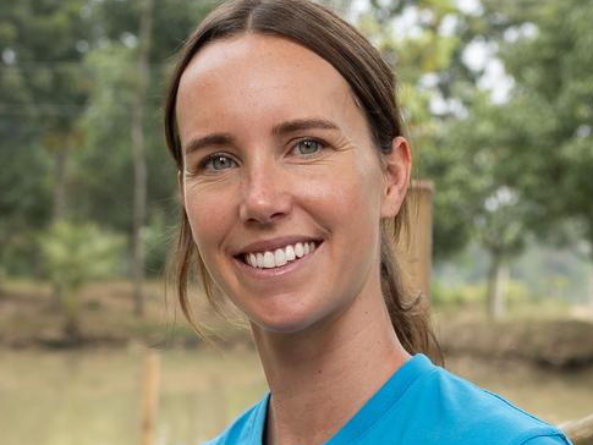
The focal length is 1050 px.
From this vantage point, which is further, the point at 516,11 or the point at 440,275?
the point at 440,275

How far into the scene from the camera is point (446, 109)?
2094 centimetres

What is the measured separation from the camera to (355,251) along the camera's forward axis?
100 cm

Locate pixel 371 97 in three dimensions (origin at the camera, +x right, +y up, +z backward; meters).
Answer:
(0.07, 0.13, -1.05)

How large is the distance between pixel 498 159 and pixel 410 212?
13086mm

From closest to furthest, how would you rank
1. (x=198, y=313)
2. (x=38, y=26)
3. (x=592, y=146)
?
(x=198, y=313) < (x=592, y=146) < (x=38, y=26)

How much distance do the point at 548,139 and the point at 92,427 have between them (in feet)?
21.2

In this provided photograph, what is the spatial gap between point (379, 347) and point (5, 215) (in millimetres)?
19205

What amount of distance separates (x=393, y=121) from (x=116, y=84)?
60.4 feet

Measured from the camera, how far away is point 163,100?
1232 millimetres

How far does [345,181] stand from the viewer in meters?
0.99

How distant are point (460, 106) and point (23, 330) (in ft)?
29.6

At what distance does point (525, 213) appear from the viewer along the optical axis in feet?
50.4

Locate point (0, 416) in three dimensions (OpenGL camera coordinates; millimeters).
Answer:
(-3566, -2335, -12557)

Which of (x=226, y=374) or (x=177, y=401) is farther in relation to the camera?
(x=226, y=374)

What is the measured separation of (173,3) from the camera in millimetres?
19168

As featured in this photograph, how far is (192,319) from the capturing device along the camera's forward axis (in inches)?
50.6

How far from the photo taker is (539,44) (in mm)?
13785

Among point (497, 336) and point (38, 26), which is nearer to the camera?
point (497, 336)

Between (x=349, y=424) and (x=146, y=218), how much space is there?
21.5 m

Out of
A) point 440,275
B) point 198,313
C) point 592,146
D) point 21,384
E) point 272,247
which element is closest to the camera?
point 272,247

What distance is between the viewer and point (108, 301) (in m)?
20.2

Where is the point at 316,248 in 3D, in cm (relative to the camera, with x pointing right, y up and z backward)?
(2, -2, -99)
